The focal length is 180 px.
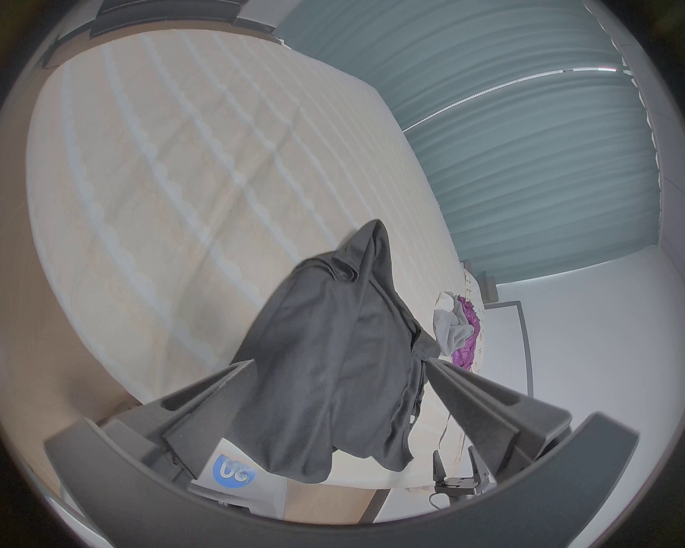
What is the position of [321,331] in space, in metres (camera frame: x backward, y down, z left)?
(-0.228, 0.073, 0.025)

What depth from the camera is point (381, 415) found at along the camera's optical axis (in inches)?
11.14

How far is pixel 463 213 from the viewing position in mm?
1381

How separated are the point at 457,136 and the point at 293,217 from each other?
1.546 meters

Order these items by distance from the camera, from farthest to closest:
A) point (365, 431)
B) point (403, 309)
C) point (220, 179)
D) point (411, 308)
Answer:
point (411, 308)
point (403, 309)
point (365, 431)
point (220, 179)

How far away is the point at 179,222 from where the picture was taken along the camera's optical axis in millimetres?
141

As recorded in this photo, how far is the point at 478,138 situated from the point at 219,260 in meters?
1.700

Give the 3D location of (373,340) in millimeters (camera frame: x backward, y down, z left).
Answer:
(-320, 119, -58)

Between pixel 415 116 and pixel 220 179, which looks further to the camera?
pixel 415 116

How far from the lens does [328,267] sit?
0.837 ft

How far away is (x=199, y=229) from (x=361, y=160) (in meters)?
0.422

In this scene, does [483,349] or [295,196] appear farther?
[483,349]

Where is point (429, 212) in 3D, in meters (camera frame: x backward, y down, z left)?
(-0.860, -0.311, -0.445)

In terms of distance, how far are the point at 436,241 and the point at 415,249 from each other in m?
0.339

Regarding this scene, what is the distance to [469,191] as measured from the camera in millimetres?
1245

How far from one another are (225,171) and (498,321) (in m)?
1.907

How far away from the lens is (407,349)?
40.4cm

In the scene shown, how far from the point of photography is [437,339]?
1.863 feet

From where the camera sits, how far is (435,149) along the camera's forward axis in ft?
3.868

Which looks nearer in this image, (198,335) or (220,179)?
(198,335)

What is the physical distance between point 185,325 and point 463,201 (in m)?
1.788

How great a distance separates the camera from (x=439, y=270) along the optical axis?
76.3 cm

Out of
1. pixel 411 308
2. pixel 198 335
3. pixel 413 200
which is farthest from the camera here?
pixel 413 200
